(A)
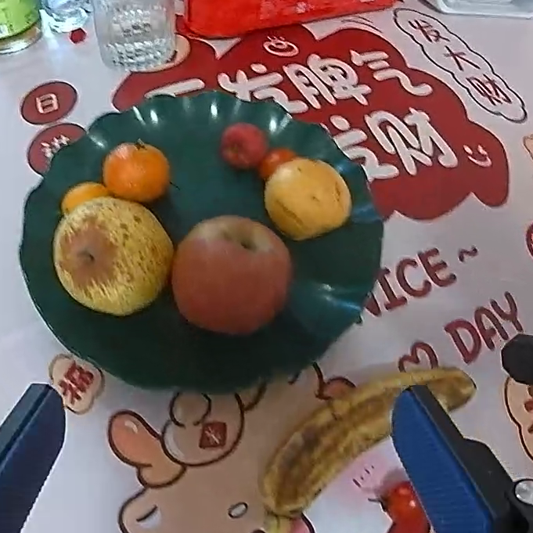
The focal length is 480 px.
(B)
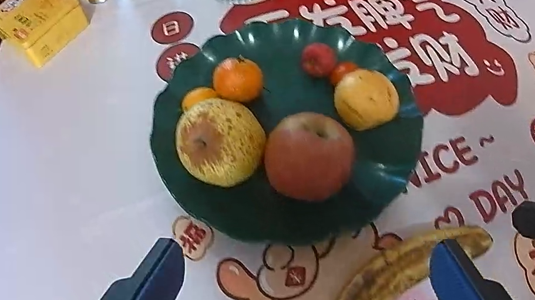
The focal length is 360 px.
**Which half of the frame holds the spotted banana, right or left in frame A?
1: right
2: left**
1

